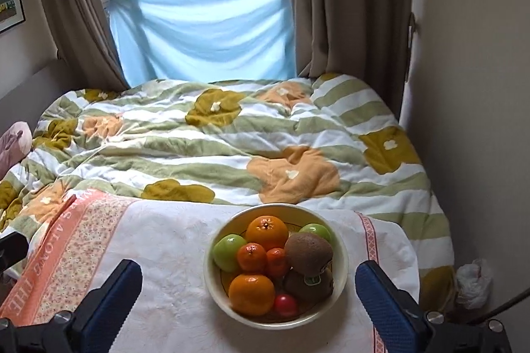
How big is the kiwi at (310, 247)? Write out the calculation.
Real size ≈ 5.1 cm
Edge pixels: (296, 271), (318, 235)
Size in the image = sqrt((318 - 296)^2 + (271 - 235)^2) = 42 px
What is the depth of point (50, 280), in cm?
36.0
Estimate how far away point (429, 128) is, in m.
0.916
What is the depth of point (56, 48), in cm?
117.6
